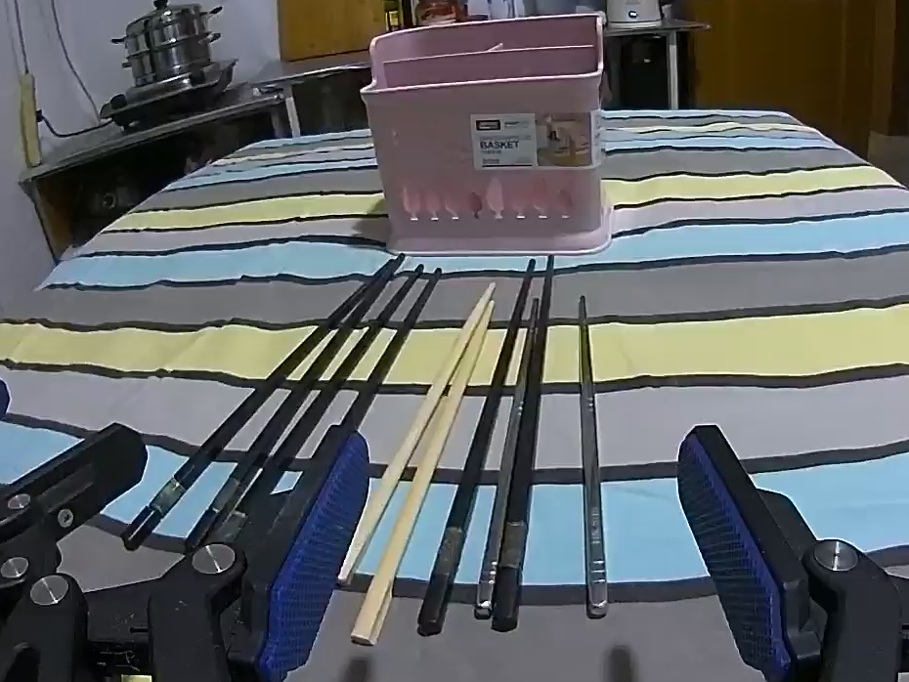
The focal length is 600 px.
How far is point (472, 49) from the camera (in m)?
0.40
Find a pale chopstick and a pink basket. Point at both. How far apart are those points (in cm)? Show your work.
Pale chopstick: at (378, 598), depth ≈ 17.0 cm
Pink basket: at (487, 131), depth ≈ 34.1 cm
Offset in the image plane ≈ 19.2 cm
Depth offset = 34.1 − 17.0 = 17.1 cm
Distance = √(offset in the image plane² + depth offset²) = √(19.2² + 17.1²) = 25.7 cm
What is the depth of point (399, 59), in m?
0.39
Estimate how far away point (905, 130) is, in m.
2.93
